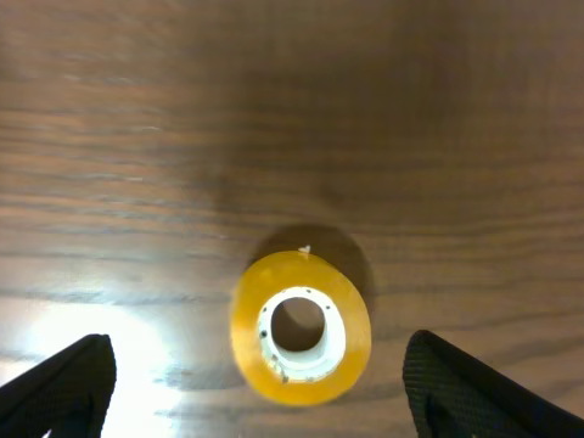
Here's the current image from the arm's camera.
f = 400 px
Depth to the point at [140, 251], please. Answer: About 15.3 centimeters.
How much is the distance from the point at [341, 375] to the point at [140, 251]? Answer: About 9.2 centimeters.
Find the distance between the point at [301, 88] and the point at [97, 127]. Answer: About 8.1 centimeters.
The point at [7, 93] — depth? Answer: About 14.0 centimeters.
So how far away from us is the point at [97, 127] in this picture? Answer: About 14.6 centimeters.
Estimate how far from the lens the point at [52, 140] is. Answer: About 14.4 centimeters.
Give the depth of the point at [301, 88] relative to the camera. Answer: About 15.8 centimeters.
